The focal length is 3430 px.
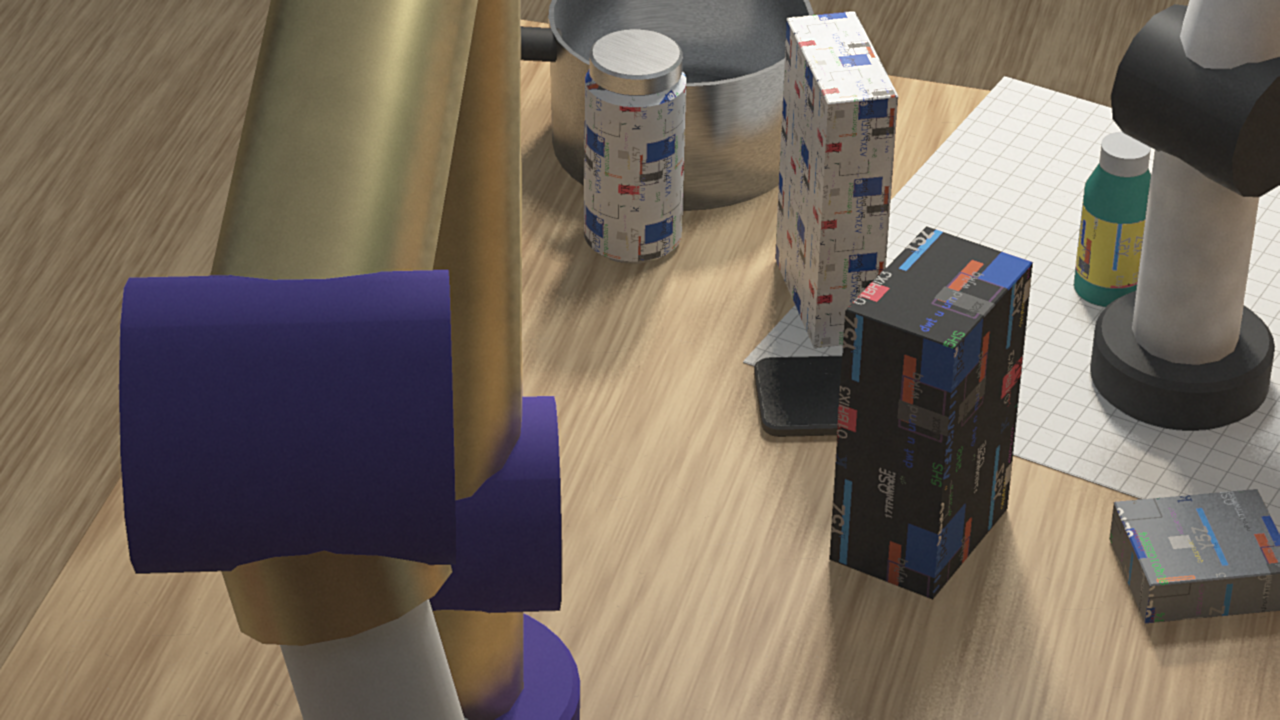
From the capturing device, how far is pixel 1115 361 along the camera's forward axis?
6.576 ft

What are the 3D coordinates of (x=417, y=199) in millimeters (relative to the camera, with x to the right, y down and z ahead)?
(-83, -60, 1278)

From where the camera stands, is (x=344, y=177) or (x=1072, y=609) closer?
(x=344, y=177)

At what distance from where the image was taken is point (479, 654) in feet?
5.616

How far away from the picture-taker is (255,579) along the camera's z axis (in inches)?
48.31

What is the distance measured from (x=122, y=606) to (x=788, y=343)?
1.467 feet

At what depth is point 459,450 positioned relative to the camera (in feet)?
5.359

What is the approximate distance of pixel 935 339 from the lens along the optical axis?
178.4 cm

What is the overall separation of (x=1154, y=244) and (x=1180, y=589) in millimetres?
223

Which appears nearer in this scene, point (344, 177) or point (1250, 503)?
point (344, 177)

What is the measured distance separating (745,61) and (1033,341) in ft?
1.088

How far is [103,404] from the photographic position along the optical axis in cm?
345.3

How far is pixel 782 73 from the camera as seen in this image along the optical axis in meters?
2.154

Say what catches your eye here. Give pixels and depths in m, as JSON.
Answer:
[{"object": "bottle", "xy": [1113, 221], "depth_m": 2.067}, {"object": "box", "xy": [928, 410], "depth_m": 1.810}]

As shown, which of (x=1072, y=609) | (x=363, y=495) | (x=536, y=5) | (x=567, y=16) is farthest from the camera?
(x=536, y=5)

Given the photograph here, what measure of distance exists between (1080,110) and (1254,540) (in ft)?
1.597

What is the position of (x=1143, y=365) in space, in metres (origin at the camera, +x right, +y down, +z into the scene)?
(0.293, 0.003, 1.998)

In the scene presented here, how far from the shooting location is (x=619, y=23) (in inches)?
89.70
